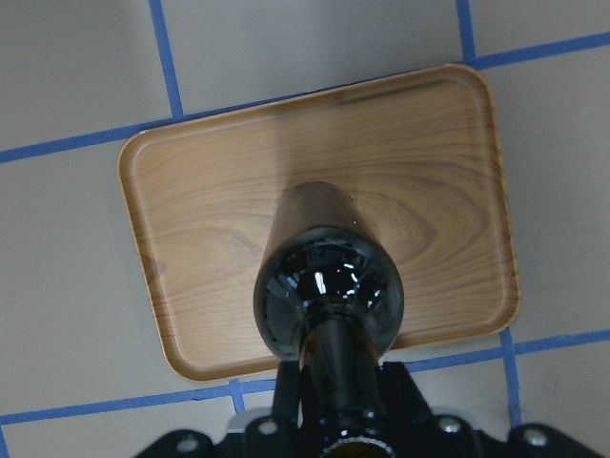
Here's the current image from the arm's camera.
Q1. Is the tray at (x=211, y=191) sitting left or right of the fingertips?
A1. Left.

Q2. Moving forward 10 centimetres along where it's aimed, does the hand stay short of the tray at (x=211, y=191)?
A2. Yep.

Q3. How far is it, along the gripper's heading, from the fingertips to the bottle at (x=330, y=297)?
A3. Roughly 0.026 metres.

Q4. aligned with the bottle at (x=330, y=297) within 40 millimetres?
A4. Yep.

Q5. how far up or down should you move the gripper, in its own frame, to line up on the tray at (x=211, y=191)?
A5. 0.068 metres up.

